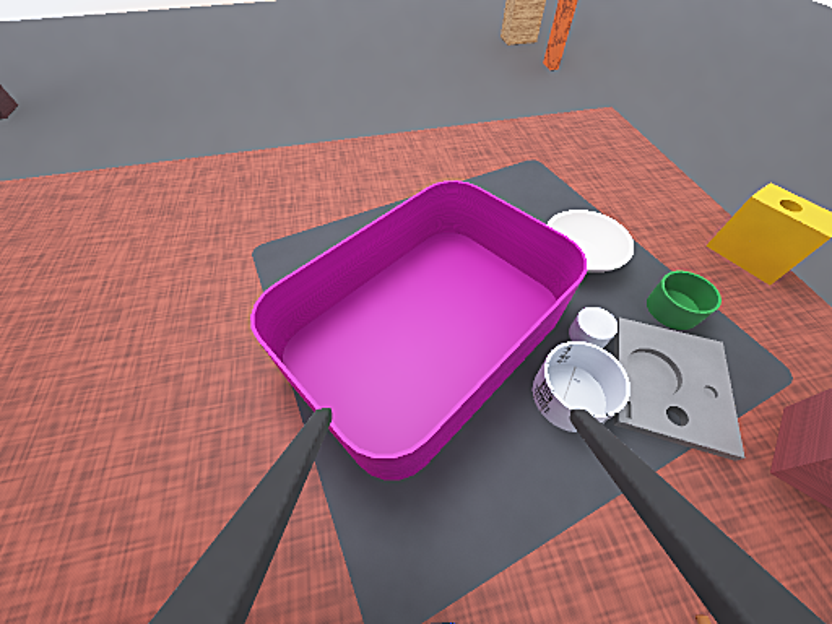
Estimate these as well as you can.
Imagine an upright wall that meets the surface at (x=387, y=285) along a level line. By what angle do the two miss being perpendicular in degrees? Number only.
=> 0
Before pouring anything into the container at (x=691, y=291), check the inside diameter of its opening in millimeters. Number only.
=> 50
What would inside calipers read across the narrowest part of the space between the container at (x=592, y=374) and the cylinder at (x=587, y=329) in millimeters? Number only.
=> 20
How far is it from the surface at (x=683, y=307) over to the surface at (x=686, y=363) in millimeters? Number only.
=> 54
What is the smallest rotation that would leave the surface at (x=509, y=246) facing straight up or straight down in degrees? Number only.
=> 90
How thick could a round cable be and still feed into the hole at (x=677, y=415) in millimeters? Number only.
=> 18
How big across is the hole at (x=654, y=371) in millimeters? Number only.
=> 49
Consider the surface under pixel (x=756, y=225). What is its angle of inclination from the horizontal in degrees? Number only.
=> 90
